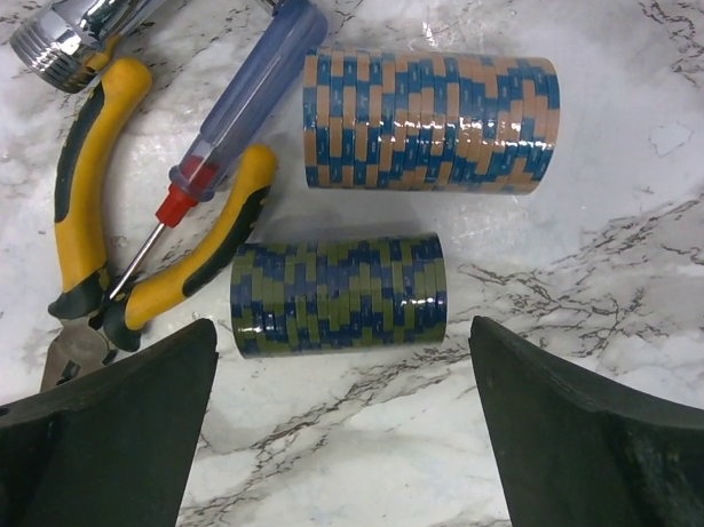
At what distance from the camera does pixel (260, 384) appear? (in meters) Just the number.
0.19
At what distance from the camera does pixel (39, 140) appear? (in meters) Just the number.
0.15
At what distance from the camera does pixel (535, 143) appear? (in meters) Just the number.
0.12
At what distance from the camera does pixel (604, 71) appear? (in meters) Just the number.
0.15
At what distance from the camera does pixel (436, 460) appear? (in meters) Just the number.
0.21
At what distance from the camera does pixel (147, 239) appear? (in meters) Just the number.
0.16
